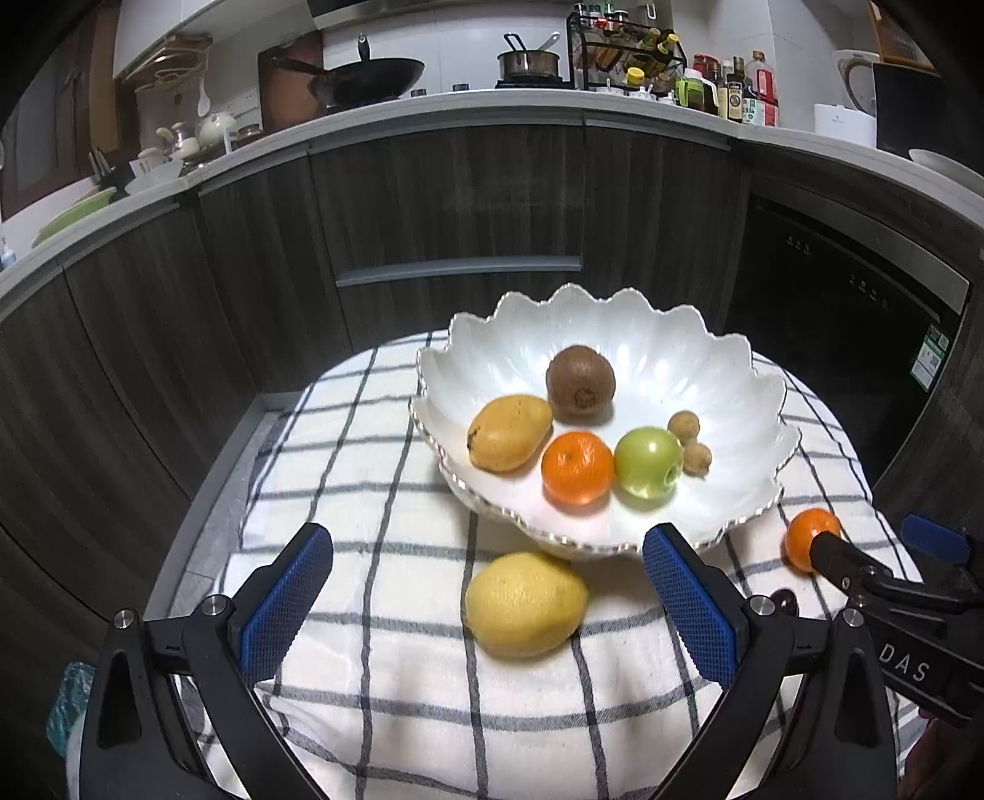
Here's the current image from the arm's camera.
The green fruit located at (647,454) sits 219 millimeters from the camera.
The width of the kiwi located at (579,376) is 54 millimeters.
Looking through the camera, the lemon located at (527,601) is about 155 millimeters away.
